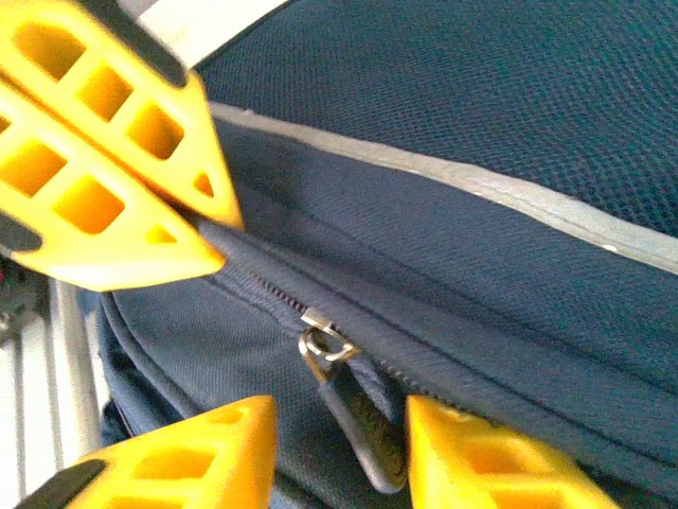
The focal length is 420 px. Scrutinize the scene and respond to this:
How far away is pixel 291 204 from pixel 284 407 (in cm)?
5.7

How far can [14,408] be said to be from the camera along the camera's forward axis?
0.959ft

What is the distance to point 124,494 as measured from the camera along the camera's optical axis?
57 millimetres

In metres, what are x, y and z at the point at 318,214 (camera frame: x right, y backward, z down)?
(-0.006, -0.118, -0.012)

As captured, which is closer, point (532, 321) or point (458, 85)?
point (532, 321)

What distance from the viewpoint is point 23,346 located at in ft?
1.049

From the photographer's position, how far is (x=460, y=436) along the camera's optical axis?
0.072 metres

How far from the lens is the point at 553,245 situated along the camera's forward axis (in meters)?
0.090

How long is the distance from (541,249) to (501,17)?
0.280 feet

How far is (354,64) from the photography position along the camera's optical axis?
0.148m

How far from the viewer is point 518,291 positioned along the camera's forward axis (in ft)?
0.291

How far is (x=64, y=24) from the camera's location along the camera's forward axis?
82 mm

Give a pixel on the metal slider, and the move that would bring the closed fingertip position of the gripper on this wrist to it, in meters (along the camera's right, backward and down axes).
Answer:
(323, 344), offset (-0.004, 0.005, -0.017)

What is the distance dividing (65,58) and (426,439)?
0.107 meters

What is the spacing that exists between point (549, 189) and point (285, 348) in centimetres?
7.6

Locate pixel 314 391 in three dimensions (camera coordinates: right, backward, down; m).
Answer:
(-0.006, -0.105, 0.033)

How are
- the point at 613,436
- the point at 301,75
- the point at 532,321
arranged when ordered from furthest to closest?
the point at 301,75 > the point at 532,321 > the point at 613,436

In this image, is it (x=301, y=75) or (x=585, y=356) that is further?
(x=301, y=75)
